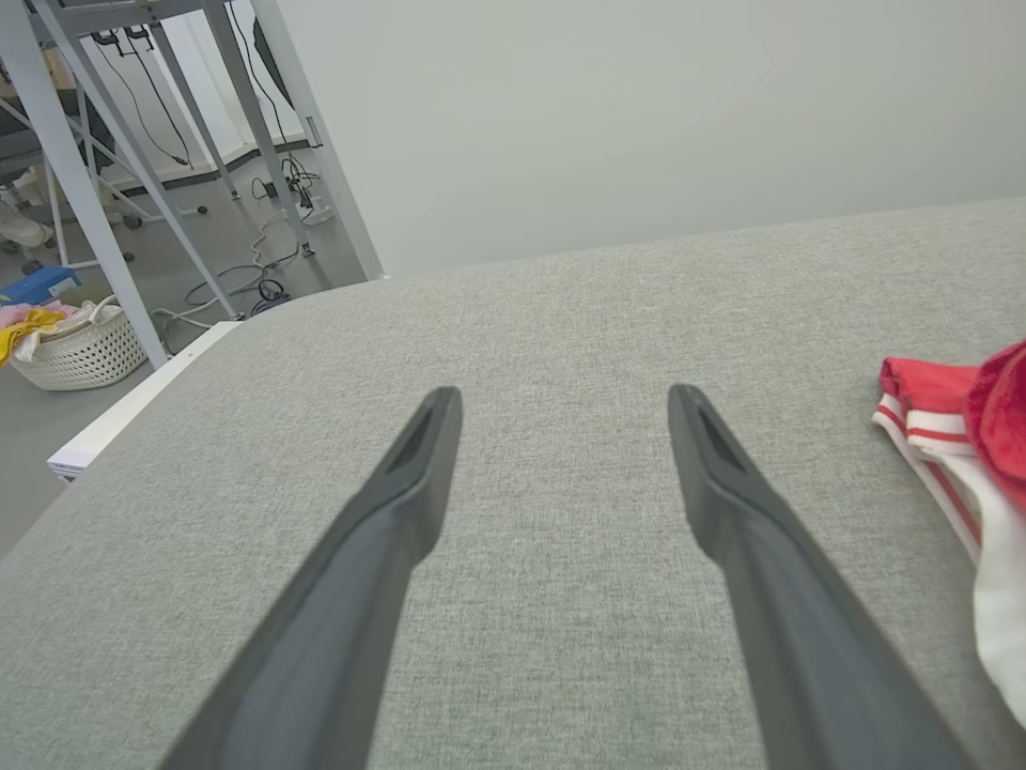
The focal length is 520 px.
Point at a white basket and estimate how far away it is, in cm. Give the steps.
Pixel: (89, 354)
Edges: (63, 332), (96, 386)
Apparent size = √((96 - 63)² + (386 - 332)²) = 63 px
Actual size ≈ 13.3 cm
Depth = focal length × actual size / apparent size = 520 × 13.3 / 63 = 109.8 cm
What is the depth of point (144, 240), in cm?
209.9
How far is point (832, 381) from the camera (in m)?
0.233
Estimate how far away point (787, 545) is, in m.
0.068
